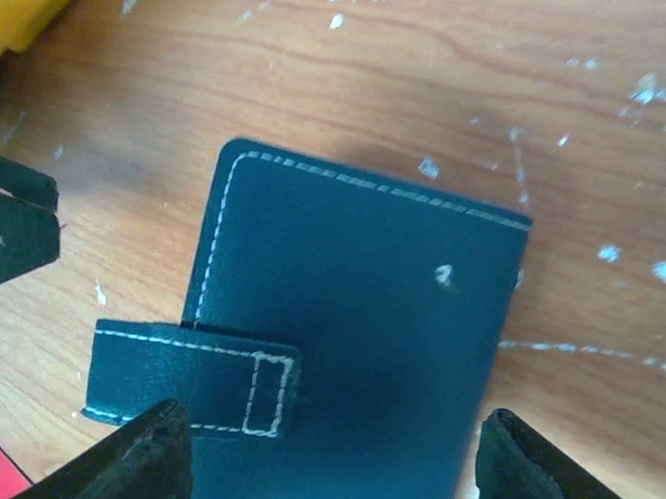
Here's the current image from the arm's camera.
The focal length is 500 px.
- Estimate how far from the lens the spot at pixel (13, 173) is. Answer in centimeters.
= 18.1
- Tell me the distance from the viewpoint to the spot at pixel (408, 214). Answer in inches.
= 4.5
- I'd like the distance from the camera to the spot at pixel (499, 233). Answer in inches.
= 4.6
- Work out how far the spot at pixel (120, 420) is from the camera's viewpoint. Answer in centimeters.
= 10.5
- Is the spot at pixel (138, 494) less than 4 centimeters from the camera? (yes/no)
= no
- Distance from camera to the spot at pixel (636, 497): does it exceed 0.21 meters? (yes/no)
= no
